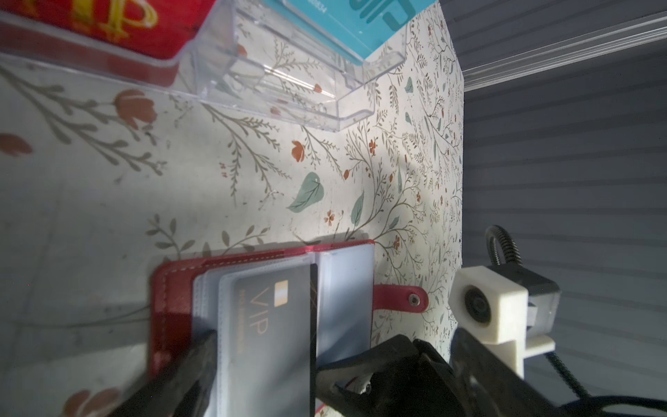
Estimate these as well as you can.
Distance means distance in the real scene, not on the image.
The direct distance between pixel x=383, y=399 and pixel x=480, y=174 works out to 24.3 inches.
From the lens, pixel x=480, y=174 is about 24.6 inches away.
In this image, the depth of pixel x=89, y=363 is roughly 2.8 inches.
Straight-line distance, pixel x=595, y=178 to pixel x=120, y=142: 29.8 inches.
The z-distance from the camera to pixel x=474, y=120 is 25.3 inches.
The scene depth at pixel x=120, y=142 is 3.1 inches.
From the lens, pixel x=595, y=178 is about 19.5 inches away.
